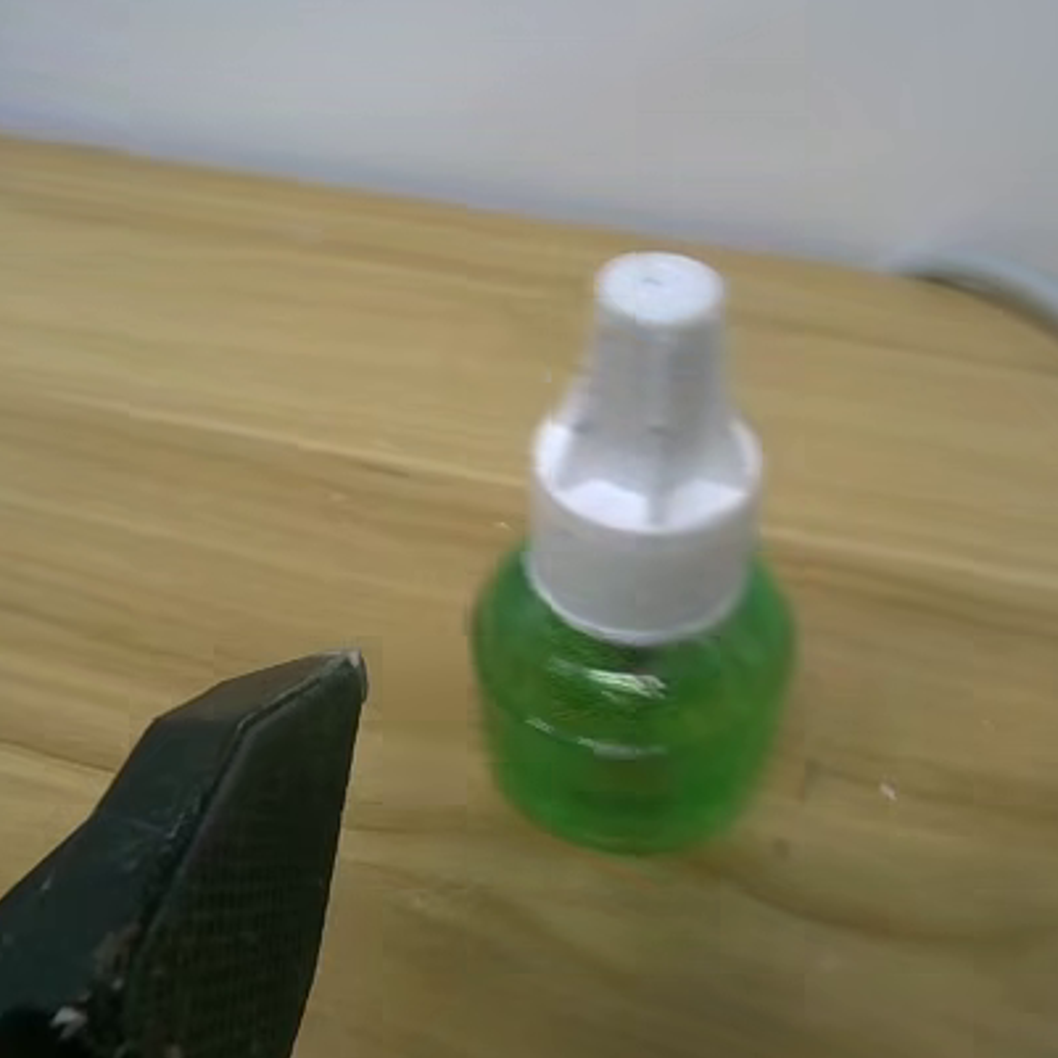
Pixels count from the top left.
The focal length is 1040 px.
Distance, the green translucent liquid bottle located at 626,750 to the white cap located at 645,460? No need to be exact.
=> 4 cm
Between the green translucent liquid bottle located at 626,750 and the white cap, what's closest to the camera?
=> the white cap
